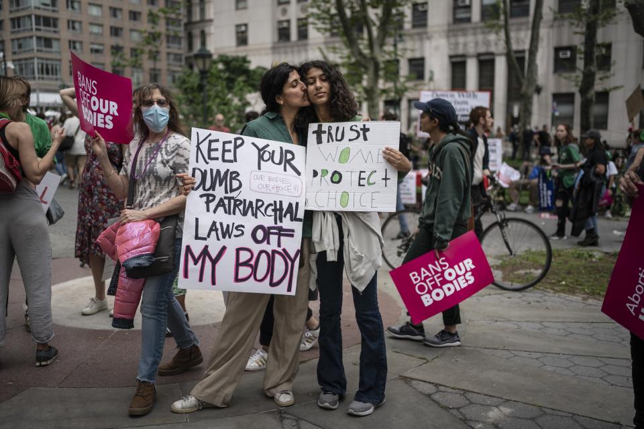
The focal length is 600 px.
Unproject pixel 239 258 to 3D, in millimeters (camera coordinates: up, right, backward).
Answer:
(-252, -475, -3436)

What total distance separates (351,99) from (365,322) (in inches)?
52.3

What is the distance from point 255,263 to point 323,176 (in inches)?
25.6

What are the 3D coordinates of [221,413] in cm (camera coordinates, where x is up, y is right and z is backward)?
(-116, -59, -348)

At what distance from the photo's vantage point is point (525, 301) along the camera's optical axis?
6.15 metres

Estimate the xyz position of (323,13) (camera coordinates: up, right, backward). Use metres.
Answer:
(6.69, 0.06, -19.88)

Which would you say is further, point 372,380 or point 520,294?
point 520,294

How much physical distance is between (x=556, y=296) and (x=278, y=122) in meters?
4.15

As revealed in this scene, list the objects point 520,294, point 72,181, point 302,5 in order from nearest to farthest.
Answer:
1. point 520,294
2. point 72,181
3. point 302,5

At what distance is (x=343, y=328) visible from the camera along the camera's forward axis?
5.07 meters

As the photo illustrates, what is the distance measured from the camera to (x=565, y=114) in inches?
1458

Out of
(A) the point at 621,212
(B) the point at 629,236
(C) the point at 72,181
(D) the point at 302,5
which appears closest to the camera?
(B) the point at 629,236

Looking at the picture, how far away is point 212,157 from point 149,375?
1.33m

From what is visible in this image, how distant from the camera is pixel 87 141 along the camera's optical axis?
416 cm

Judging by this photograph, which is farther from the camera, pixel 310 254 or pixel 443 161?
pixel 443 161

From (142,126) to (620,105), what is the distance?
119 ft

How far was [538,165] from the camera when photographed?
1540cm

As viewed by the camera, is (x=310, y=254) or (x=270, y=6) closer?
(x=310, y=254)

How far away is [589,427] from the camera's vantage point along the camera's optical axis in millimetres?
3318

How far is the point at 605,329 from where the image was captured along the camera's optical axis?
5.18m

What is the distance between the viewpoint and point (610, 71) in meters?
34.8

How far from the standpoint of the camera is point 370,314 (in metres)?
3.52

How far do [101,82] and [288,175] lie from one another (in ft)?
4.42
